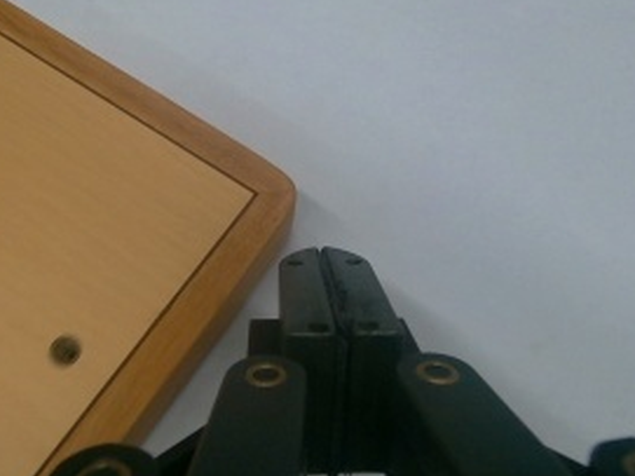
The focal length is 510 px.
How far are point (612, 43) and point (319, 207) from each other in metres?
0.114

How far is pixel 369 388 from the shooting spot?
7.7cm

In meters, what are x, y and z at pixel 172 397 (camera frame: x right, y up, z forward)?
(-0.027, -0.029, 0.091)

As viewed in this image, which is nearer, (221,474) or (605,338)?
(221,474)

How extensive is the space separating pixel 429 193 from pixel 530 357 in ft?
0.161

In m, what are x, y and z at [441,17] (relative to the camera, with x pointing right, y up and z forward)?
(0.039, 0.070, 0.168)

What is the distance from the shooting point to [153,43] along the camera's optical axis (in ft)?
0.498

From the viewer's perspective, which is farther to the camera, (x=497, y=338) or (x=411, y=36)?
(x=411, y=36)

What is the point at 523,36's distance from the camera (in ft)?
0.555

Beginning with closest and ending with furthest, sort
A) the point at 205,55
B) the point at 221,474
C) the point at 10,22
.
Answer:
the point at 221,474 → the point at 10,22 → the point at 205,55

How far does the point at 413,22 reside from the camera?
0.545ft

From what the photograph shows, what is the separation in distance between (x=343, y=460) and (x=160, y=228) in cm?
6.6

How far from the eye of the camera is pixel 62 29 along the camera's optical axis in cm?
15.0

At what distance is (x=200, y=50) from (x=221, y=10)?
17mm

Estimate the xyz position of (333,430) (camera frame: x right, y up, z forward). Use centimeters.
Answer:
(0.2, -2.9, 7.7)

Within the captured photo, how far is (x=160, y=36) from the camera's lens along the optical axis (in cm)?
15.3

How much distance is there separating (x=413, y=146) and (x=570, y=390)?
0.075m

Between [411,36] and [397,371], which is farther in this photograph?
[411,36]

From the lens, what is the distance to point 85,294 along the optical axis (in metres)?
0.108

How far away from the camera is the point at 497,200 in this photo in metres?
0.145

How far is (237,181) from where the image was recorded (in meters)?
0.108

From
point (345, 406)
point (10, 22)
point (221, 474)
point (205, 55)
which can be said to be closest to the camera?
point (221, 474)

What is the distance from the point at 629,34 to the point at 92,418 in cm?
19.4
